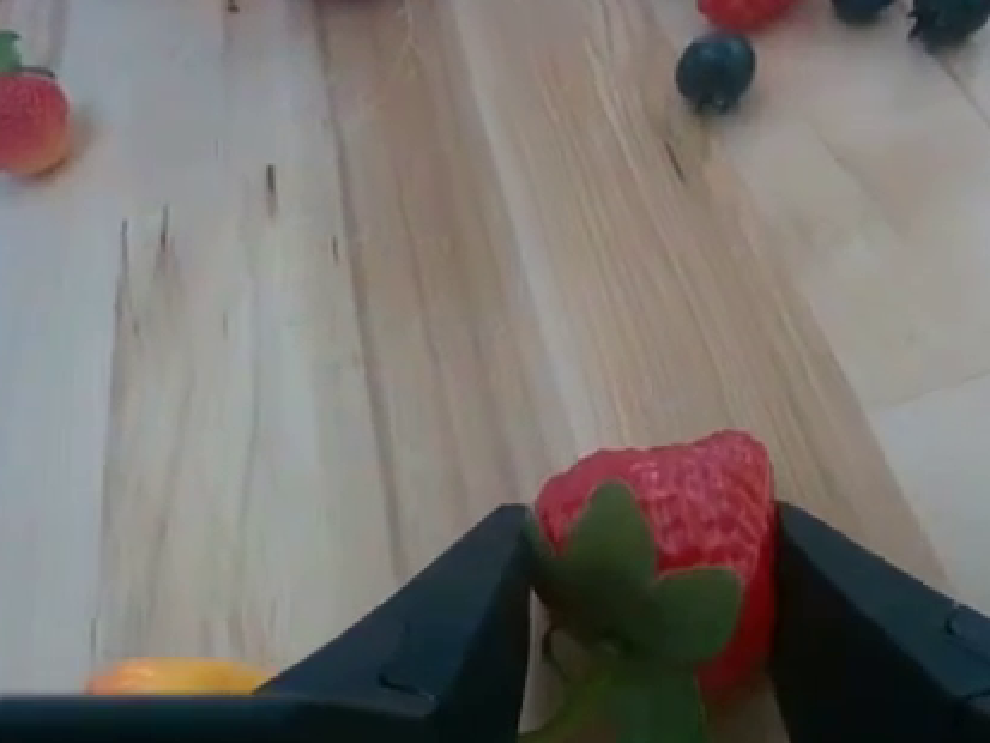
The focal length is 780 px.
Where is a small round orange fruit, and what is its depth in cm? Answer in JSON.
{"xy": [142, 674], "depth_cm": 10.0}
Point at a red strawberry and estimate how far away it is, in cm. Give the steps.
Pixel: (650, 530)
Edges: (549, 607), (772, 614)
Span in pixels = sqrt((772 - 549)^2 + (614 - 607)^2) = 223 px
Real span: about 2.7 cm
Distance from the camera = focal length * real span / span in pixels = 780 * 2.7 / 223 = 9.4 cm
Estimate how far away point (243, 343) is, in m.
0.152
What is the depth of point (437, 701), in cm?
5.7
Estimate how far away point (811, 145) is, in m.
0.145
